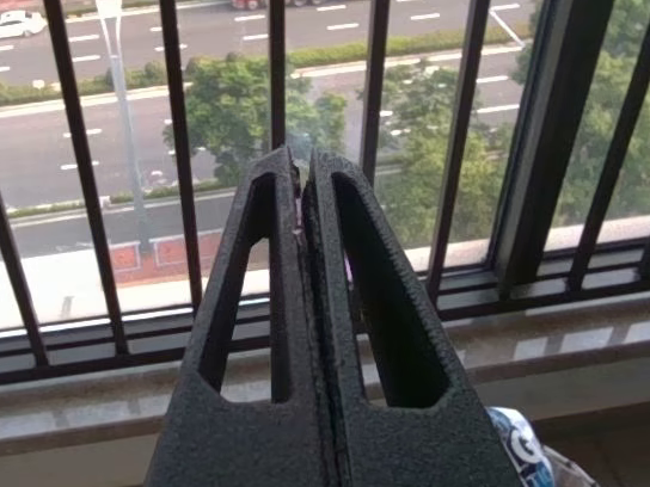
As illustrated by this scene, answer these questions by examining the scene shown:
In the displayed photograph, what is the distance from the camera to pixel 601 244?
1.38m

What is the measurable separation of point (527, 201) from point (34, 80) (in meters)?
0.74

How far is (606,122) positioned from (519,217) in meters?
0.19

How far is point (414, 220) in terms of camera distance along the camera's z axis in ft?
4.03

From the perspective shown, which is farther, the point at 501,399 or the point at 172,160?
the point at 501,399

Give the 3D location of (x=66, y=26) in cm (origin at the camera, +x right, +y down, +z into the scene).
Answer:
(-29.0, -24.4, 83.9)

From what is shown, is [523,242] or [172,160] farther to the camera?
[523,242]

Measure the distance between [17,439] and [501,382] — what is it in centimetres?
77.6

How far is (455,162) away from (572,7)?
248mm

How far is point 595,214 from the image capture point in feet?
4.12

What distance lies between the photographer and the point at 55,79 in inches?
34.99

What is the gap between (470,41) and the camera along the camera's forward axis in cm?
98.4

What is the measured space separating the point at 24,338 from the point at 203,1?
0.63 metres

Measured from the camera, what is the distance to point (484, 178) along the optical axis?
1217 millimetres

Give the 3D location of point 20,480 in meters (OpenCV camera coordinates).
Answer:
(-0.500, 0.390, 1.254)

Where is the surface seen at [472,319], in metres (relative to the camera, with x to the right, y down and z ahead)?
(0.241, 0.123, 1.350)

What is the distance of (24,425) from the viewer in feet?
3.81

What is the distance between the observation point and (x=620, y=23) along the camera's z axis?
3.443ft

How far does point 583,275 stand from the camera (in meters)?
1.32

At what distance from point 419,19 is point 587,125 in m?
0.35
